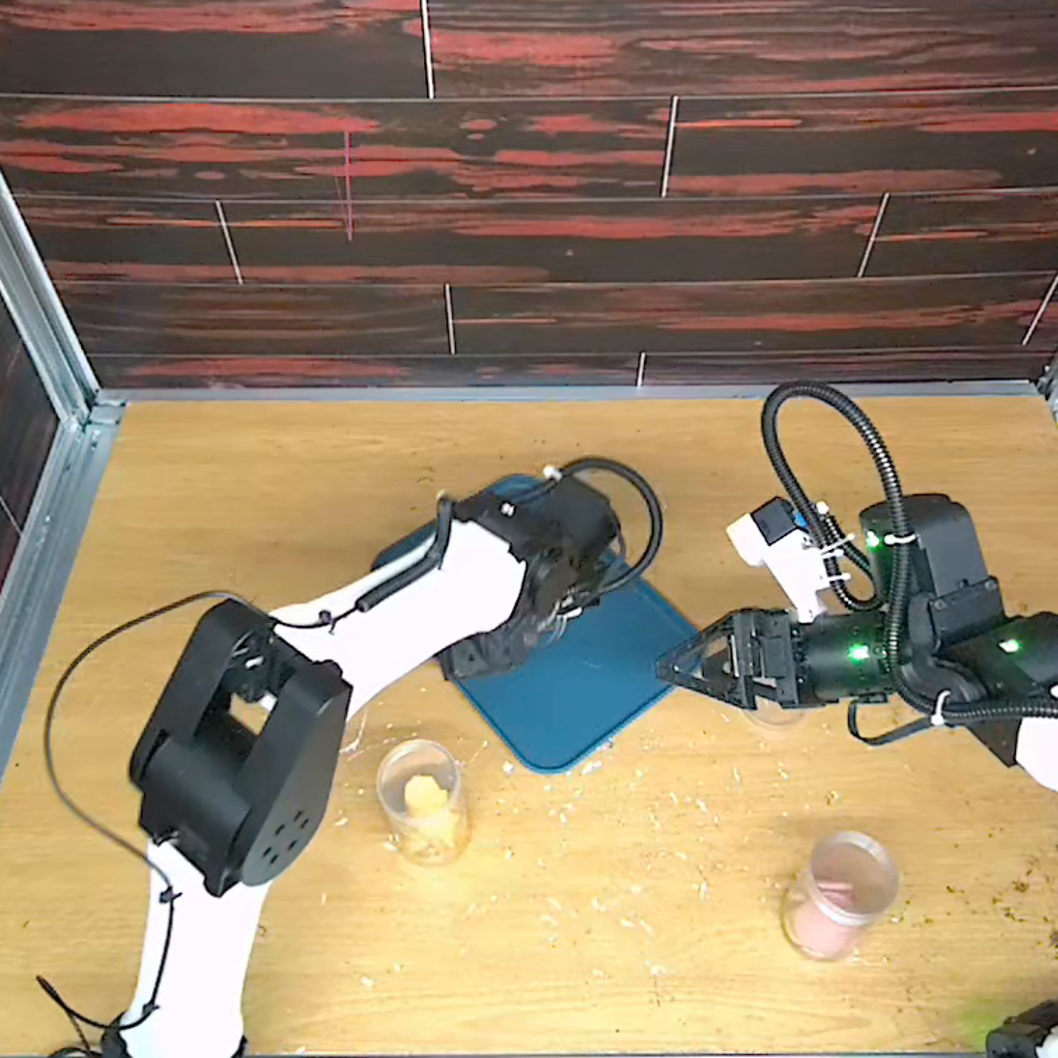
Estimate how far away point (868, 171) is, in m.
1.013
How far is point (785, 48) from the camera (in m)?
0.907
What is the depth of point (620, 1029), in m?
0.800
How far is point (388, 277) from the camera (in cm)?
110.9
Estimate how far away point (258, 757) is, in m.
0.515
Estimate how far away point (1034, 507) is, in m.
1.133
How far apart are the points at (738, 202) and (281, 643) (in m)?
0.706
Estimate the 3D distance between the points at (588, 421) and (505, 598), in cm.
55.9
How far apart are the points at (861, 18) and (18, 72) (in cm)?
74.7
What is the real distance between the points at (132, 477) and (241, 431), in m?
0.133
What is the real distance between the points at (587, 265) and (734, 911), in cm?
65.1
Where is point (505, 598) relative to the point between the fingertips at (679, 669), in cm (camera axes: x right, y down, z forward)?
-12.9, -6.5, -10.8
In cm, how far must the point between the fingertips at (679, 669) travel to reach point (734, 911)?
24.0
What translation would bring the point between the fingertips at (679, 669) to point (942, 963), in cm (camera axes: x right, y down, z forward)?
22.2, 24.8, 6.0
